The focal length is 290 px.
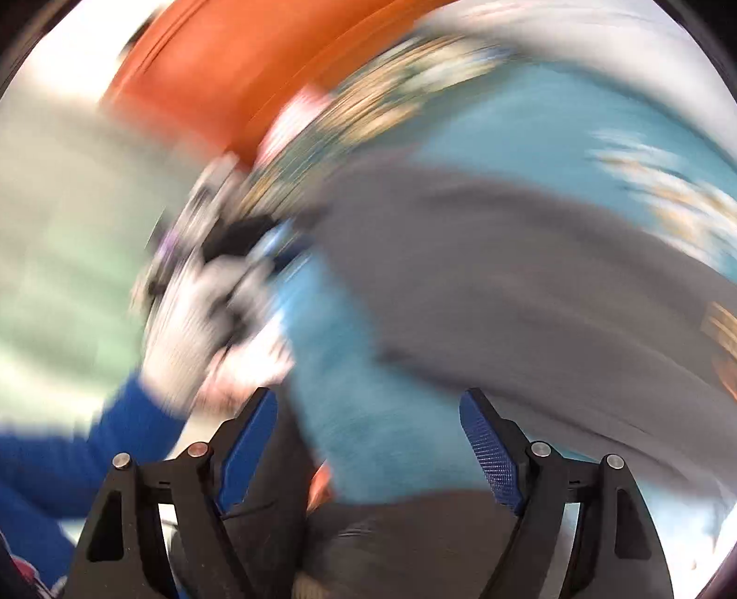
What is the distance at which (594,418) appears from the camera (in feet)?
0.465

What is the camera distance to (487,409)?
0.294 ft

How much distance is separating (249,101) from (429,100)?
505 millimetres

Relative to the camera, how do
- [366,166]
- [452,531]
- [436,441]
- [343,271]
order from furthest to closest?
1. [366,166]
2. [343,271]
3. [436,441]
4. [452,531]

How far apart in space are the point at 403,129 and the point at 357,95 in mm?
252

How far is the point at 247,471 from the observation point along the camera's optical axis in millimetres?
73

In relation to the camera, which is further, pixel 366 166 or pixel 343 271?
pixel 366 166

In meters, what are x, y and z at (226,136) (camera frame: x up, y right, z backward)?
(0.450, -0.382, -0.620)

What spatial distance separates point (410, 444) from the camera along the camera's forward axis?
0.745 feet

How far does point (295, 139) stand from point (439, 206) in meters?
0.495

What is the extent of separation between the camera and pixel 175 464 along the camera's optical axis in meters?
0.058

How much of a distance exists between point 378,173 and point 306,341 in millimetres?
248

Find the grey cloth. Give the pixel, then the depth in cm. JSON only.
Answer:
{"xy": [531, 294], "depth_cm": 20.3}

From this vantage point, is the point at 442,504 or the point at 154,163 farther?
the point at 154,163

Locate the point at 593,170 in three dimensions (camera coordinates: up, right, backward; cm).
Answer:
(13.6, 22.7, -20.1)

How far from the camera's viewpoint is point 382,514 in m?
0.203

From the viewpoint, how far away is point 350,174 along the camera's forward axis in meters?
0.417

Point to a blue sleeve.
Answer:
[88, 453]

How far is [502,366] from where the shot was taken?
199 mm
